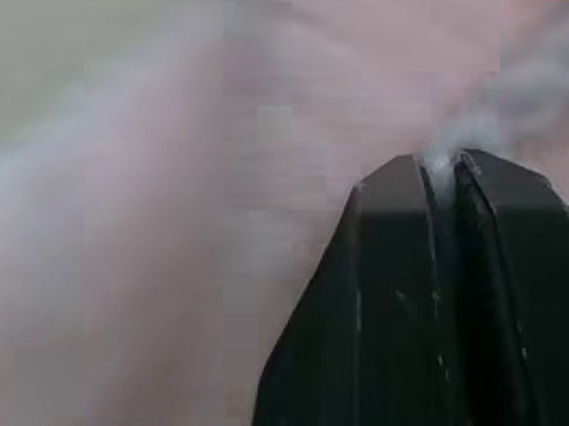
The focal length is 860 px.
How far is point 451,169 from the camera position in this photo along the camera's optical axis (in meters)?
0.092

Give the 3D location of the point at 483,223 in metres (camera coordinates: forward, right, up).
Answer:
(0.076, 0.018, -0.001)

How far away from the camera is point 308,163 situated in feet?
0.348

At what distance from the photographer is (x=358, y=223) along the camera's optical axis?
76 mm

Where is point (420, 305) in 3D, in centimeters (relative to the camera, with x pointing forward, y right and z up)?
(6.7, 1.1, -0.7)

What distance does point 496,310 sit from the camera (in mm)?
69

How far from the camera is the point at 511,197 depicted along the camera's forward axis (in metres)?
0.079

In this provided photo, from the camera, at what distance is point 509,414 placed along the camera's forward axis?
6.4 centimetres

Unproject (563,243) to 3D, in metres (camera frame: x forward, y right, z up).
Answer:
(0.072, 0.024, -0.003)

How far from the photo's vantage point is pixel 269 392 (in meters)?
0.066

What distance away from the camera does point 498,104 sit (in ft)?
0.337

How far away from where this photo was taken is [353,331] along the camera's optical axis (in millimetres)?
66
